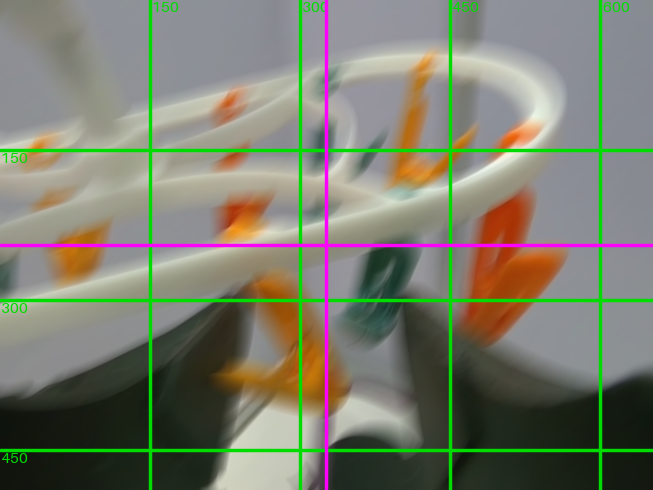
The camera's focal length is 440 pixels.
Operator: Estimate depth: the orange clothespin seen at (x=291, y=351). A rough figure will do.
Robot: Approx. 14 cm
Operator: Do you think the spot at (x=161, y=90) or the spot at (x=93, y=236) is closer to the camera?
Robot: The spot at (x=93, y=236)
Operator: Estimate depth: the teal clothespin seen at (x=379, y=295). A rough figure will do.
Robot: Approx. 14 cm
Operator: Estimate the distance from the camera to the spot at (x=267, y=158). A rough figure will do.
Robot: Approx. 61 cm
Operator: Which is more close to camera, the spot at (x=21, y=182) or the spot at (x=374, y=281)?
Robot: The spot at (x=374, y=281)
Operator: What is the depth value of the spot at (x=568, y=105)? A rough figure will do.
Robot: Approx. 45 cm
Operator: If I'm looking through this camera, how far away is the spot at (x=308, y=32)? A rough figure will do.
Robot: Approx. 57 cm
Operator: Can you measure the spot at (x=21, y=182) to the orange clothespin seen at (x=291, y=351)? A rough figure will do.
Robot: Approx. 13 cm
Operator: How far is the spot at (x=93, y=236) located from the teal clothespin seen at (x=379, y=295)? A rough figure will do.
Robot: Approx. 10 cm
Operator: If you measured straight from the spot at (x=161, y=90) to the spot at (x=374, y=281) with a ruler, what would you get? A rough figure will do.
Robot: Approx. 40 cm
